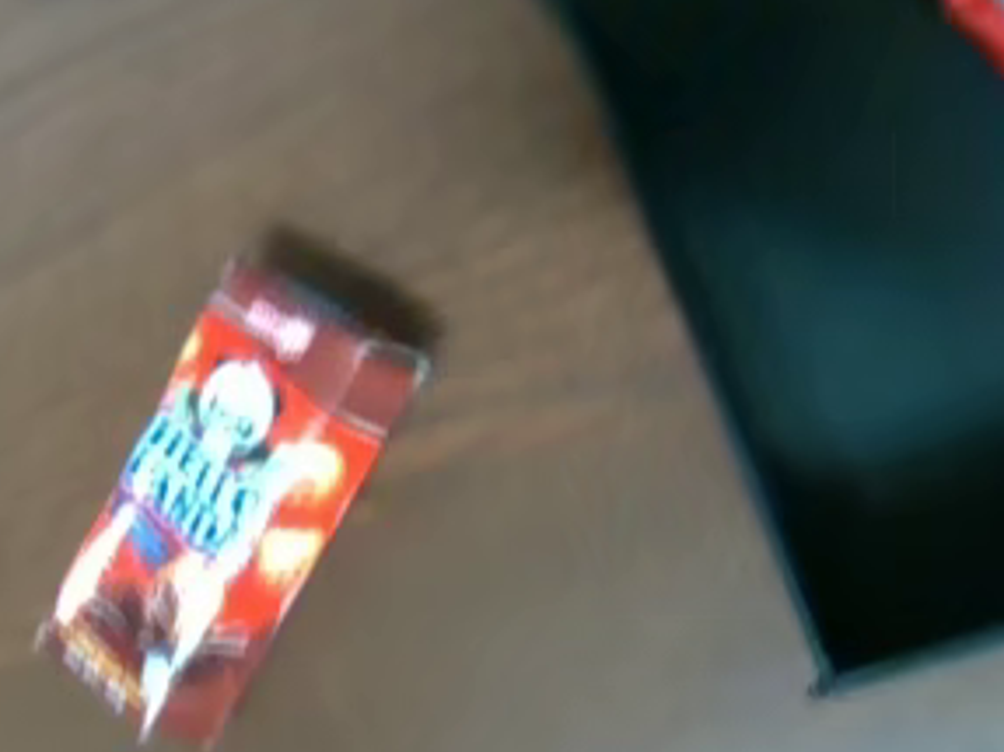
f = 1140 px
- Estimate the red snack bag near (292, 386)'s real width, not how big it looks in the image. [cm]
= 6.8
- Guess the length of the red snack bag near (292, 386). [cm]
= 14.3
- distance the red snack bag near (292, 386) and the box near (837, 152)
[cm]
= 16.6
